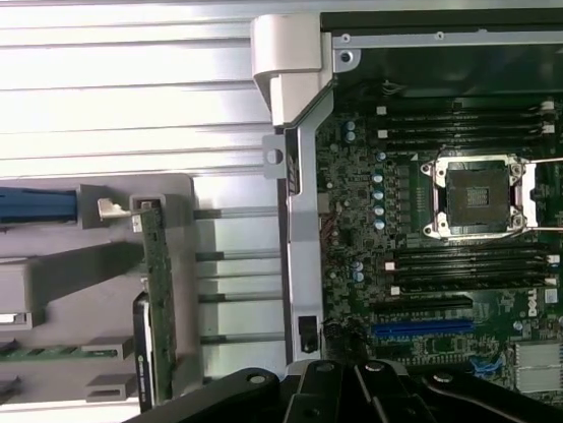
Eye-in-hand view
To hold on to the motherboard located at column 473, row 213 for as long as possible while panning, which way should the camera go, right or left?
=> right
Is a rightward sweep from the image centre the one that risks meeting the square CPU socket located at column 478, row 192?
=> yes
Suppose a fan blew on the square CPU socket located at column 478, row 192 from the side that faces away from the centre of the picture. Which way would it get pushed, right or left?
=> left
